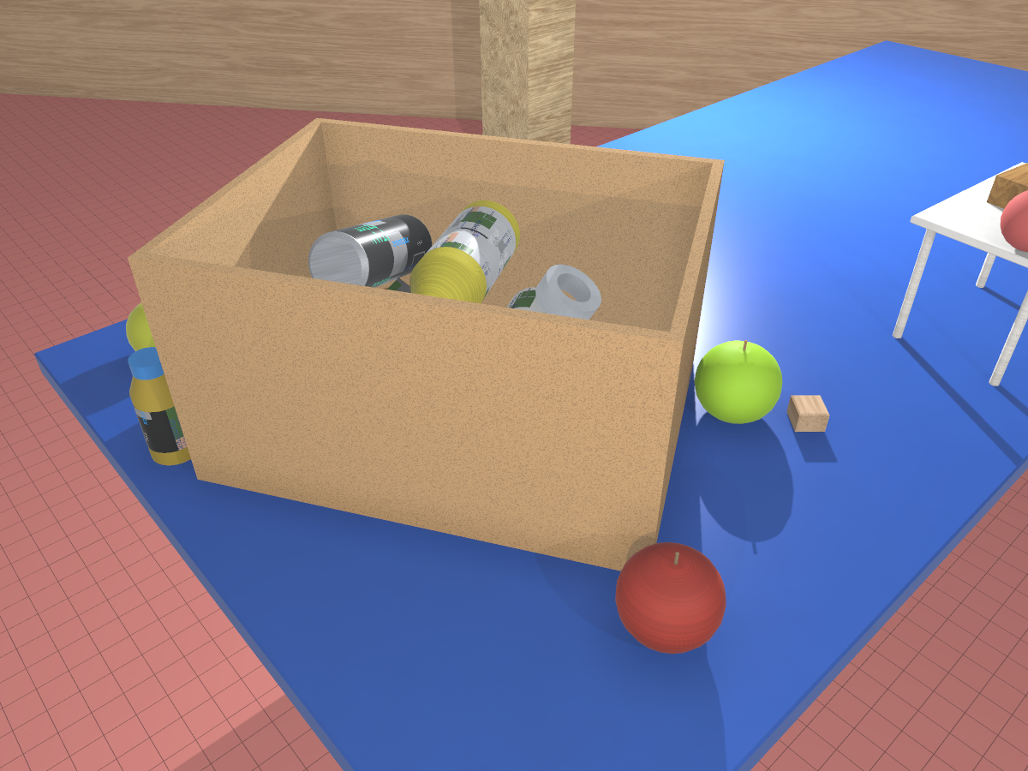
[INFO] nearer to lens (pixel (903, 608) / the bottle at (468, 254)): The bottle at (468, 254).
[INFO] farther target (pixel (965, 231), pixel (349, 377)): Pixel (965, 231).
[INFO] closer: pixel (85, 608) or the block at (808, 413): The block at (808, 413).
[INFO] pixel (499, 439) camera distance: 61.0cm.
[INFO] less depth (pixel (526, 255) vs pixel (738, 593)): Pixel (738, 593).
